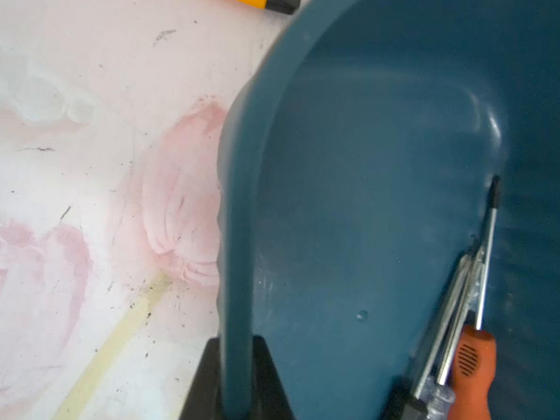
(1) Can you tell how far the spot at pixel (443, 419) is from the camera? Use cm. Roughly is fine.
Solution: 18 cm
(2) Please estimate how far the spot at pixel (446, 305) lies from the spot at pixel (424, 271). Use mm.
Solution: 21 mm
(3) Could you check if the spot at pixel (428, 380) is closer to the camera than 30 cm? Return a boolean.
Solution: true
